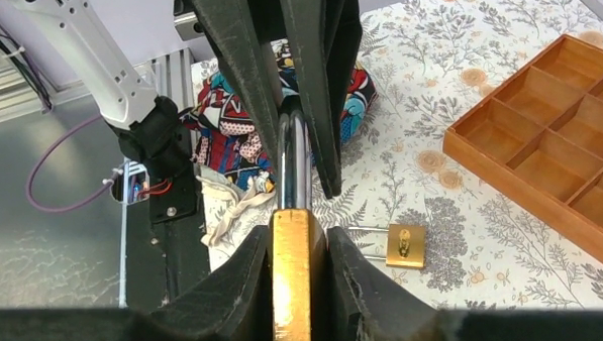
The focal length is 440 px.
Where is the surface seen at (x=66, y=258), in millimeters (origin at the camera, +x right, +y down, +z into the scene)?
(-349, 131, 642)

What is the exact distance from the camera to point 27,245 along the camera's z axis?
2.198 ft

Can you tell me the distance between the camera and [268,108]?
130mm

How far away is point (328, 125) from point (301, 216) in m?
0.04

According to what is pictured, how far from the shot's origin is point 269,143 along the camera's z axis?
134 mm

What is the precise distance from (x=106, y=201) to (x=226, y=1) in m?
0.65

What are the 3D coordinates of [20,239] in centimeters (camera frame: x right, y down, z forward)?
(-44.1, 10.9, 68.0)

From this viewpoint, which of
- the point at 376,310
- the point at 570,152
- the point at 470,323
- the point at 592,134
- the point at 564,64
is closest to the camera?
the point at 470,323

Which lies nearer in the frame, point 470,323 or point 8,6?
point 470,323

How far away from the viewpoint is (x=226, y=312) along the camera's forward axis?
77mm

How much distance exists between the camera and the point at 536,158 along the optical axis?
58.5 cm

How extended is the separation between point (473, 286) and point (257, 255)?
464mm

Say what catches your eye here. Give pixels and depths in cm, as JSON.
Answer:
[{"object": "wooden compartment tray", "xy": [569, 150], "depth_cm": 55.2}]

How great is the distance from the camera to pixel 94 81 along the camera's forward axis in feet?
1.69

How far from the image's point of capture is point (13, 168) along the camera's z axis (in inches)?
30.74

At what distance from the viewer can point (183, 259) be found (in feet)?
1.97

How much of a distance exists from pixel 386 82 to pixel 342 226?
276 mm

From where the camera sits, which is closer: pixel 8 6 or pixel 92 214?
pixel 92 214
